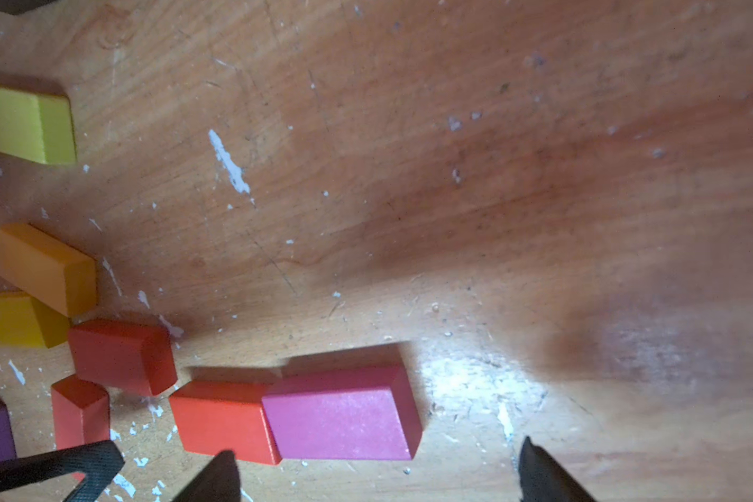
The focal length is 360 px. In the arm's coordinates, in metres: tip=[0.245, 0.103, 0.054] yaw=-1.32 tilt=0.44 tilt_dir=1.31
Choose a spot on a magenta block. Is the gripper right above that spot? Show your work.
Magenta block: pixel (346, 414)
Where the gripper would land: (427, 381)
Offset right in the image ≈ -0.026 m
Offset up in the image ≈ -0.011 m
Image right, in the arm's axes = (cos(yaw), sin(yaw)) = (cos(-1.32), sin(-1.32)) = (0.248, -0.969)
Image up, in the arm's axes = (-sin(yaw), cos(yaw)) = (0.969, 0.248)
Move = offset right × image right + offset up × image up = -0.026 × (0.248, -0.969) + (-0.011) × (0.969, 0.248) = (-0.017, 0.022) m
Goal = tip + move = (0.245, 0.103) + (-0.017, 0.022) = (0.228, 0.125) m
Length of the move = √((-0.017)² + 0.022²) = 0.028 m
Lined up (within 0.02 m)? 0.028 ≥ 0.02, so no
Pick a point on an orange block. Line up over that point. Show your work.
Orange block: pixel (216, 410)
Where the gripper would land: (427, 381)
Offset right in the image ≈ -0.093 m
Offset up in the image ≈ -0.027 m
Image right, in the arm's axes = (cos(yaw), sin(yaw)) = (cos(-1.32), sin(-1.32)) = (0.248, -0.969)
Image up, in the arm's axes = (-sin(yaw), cos(yaw)) = (0.969, 0.248)
Move = offset right × image right + offset up × image up = -0.093 × (0.248, -0.969) + (-0.027) × (0.969, 0.248) = (-0.049, 0.083) m
Goal = tip + move = (0.245, 0.103) + (-0.049, 0.083) = (0.196, 0.186) m
Length of the move = √((-0.049)² + 0.083²) = 0.096 m
Lined up before the move (within 0.02 m)? 0.096 ≥ 0.02, so no
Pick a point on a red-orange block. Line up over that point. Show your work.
Red-orange block: pixel (121, 353)
Where the gripper would land: (427, 381)
Offset right in the image ≈ -0.153 m
Offset up in the image ≈ -0.011 m, after correcting for the viewing angle (in raw pixels, the point is above the landing spot)
Image right, in the arm's axes = (cos(yaw), sin(yaw)) = (cos(-1.32), sin(-1.32)) = (0.248, -0.969)
Image up, in the arm's axes = (-sin(yaw), cos(yaw)) = (0.969, 0.248)
Move = offset right × image right + offset up × image up = -0.153 × (0.248, -0.969) + (-0.011) × (0.969, 0.248) = (-0.049, 0.146) m
Goal = tip + move = (0.245, 0.103) + (-0.049, 0.146) = (0.196, 0.249) m
Length of the move = √((-0.049)² + 0.146²) = 0.154 m
Lined up before the move (within 0.02 m)? 0.154 ≥ 0.02, so no
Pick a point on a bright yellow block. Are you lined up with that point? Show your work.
Bright yellow block: pixel (5, 119)
Where the gripper would land: (427, 381)
Offset right in the image ≈ -0.206 m
Offset up in the image ≈ 0.093 m
Image right, in the arm's axes = (cos(yaw), sin(yaw)) = (cos(-1.32), sin(-1.32)) = (0.248, -0.969)
Image up, in the arm's axes = (-sin(yaw), cos(yaw)) = (0.969, 0.248)
Move = offset right × image right + offset up × image up = -0.206 × (0.248, -0.969) + 0.093 × (0.969, 0.248) = (0.039, 0.223) m
Goal = tip + move = (0.245, 0.103) + (0.039, 0.223) = (0.284, 0.326) m
Length of the move = √(0.039² + 0.223²) = 0.226 m
Lined up (within 0.02 m)? 0.226 ≥ 0.02, so no
